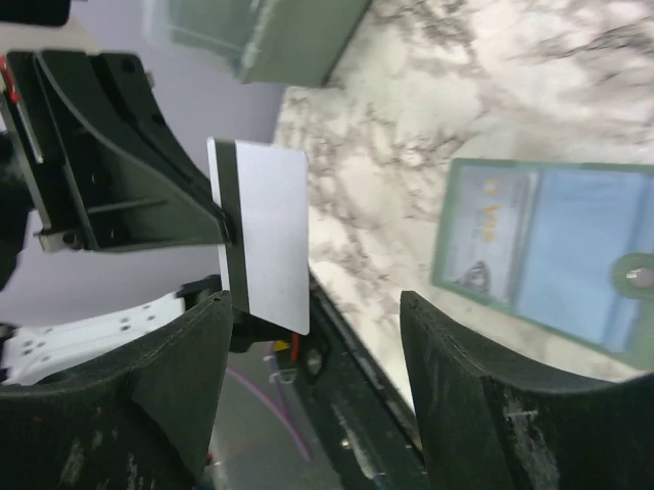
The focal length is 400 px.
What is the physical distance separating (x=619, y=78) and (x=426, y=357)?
218 millimetres

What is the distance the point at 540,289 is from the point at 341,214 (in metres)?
0.260

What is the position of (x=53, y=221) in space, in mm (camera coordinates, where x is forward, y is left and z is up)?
(204, 142, 14)

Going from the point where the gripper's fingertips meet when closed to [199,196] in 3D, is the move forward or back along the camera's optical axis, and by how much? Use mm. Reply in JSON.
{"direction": "forward", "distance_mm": 37}

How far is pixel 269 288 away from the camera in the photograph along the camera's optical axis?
0.603 ft

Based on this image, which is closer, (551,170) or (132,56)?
(132,56)

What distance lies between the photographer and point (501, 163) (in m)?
0.284

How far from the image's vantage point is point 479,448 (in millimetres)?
69

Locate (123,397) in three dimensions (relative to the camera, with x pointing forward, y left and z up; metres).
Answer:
(0.072, 0.037, -0.027)

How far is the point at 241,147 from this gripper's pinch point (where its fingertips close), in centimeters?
7.0

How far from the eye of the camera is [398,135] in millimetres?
388

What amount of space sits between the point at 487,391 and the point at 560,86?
0.254m

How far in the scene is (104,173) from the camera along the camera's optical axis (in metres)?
0.206

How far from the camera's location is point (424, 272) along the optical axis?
1.145 ft

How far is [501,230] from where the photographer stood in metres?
0.274

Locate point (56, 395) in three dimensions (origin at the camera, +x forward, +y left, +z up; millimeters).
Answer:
(55, 38, -21)

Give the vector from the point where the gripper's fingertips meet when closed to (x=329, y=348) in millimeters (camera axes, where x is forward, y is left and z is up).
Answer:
(329, -5, -101)

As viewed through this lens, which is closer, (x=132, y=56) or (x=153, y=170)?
(x=153, y=170)

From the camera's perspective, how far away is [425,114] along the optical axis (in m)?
0.355

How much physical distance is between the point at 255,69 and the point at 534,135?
31.7cm

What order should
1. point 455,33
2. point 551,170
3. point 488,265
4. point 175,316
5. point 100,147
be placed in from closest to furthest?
1. point 100,147
2. point 551,170
3. point 488,265
4. point 455,33
5. point 175,316

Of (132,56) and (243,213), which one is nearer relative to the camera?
(243,213)

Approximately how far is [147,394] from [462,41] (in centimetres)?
34.3

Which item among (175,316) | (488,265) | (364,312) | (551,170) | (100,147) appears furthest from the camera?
(175,316)

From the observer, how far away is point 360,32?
1.481 ft

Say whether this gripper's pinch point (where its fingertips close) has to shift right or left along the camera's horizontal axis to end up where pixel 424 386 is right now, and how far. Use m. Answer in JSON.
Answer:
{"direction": "right", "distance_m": 0.032}
